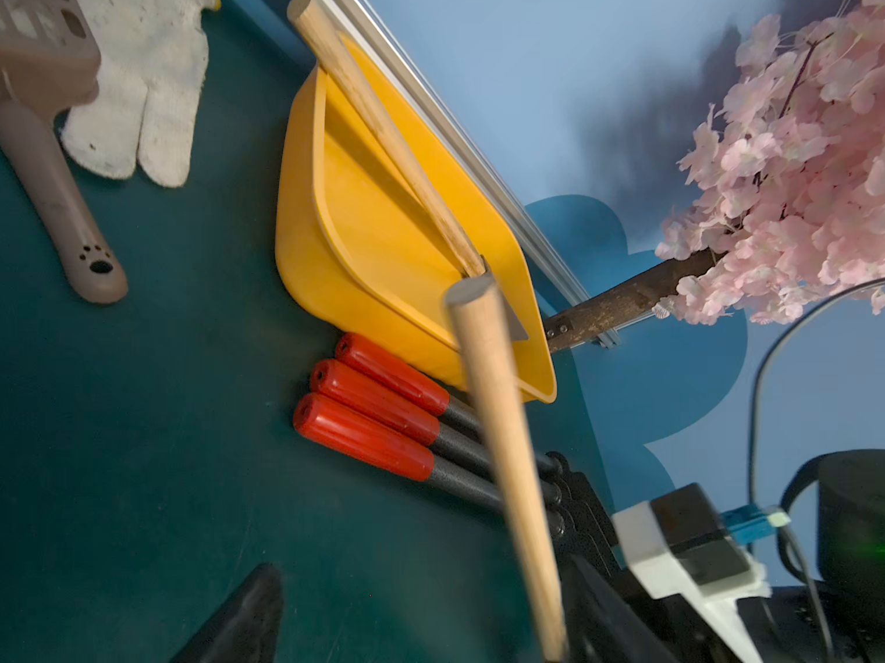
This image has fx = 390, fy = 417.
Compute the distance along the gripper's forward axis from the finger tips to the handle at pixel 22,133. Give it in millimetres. Around 126 millimetres to go.
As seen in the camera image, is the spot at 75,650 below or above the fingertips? In the camera image, the spot at 75,650 is below the fingertips.
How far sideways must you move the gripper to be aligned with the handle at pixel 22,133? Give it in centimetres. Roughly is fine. For the handle at pixel 22,133: 17 centimetres left.
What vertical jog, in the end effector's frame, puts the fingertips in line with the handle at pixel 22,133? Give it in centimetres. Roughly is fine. Go 9 centimetres up.
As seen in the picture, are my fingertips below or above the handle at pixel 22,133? In the picture, the fingertips are below the handle at pixel 22,133.
